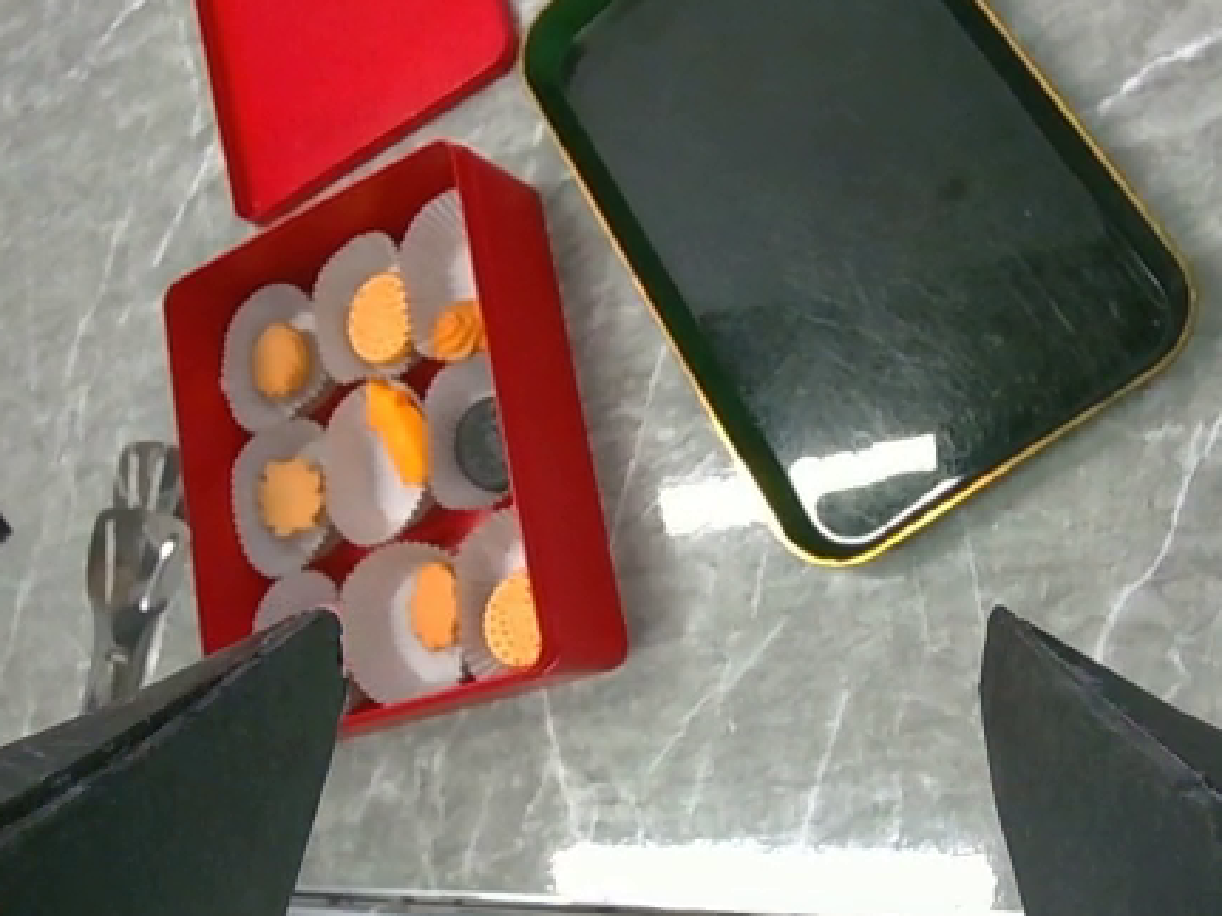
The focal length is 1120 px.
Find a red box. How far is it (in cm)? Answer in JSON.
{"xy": [517, 285], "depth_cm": 50.8}
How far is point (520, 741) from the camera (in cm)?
52.7
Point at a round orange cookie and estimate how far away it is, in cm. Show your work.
Location: (511, 625)
Opposite edges: (502, 582), (519, 669)
Apparent size = √((519 - 502)² + (669 - 582)²) = 89 px
True size ≈ 4.1 cm
Depth = focal length × true size / apparent size = 1120 × 4.1 / 89 = 51.6 cm
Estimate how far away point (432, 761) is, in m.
0.55
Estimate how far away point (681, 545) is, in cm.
49.9
